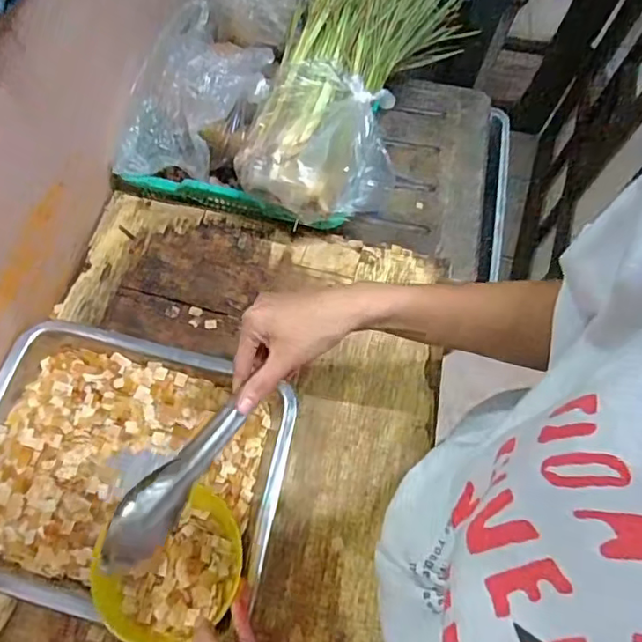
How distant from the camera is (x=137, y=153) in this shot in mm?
658

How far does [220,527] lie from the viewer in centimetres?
48.6

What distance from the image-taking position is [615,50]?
1.68 m

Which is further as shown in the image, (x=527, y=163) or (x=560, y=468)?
(x=527, y=163)

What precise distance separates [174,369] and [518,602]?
0.39 meters

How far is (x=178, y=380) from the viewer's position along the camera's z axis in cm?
57.2

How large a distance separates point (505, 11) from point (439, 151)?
0.795 feet

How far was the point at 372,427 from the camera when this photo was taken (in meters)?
0.60

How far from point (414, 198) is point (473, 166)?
0.14 m

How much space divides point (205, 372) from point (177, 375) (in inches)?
1.16

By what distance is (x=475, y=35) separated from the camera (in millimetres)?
880

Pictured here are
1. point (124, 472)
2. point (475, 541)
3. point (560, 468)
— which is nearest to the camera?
point (560, 468)

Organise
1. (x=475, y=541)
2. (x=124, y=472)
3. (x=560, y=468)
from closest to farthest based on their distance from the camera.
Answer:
(x=560, y=468)
(x=475, y=541)
(x=124, y=472)

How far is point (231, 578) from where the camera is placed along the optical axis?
1.506 ft

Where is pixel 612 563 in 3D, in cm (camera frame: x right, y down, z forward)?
(11.5, 9.5, 25.0)

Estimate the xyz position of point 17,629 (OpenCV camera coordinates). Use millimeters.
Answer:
(-273, 272, 497)

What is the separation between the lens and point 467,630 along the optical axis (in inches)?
11.96

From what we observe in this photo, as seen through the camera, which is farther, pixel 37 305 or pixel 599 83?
pixel 599 83

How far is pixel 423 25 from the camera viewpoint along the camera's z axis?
31.70 inches

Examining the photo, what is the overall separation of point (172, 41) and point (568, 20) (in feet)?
4.65

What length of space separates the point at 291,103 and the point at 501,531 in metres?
0.54

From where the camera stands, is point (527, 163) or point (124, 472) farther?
point (527, 163)

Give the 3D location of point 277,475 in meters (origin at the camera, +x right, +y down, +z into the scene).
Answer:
(-0.045, 0.146, 0.549)
